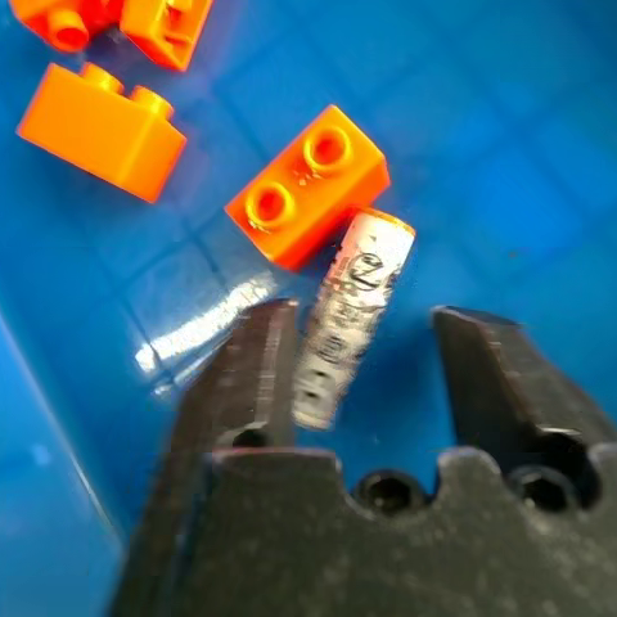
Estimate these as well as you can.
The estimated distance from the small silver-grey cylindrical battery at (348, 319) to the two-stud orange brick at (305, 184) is 29 millimetres.
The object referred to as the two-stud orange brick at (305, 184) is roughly 31 millimetres long.
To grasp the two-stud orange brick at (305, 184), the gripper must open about 20 millimetres.
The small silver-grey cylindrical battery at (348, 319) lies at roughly 106 millimetres from the camera.
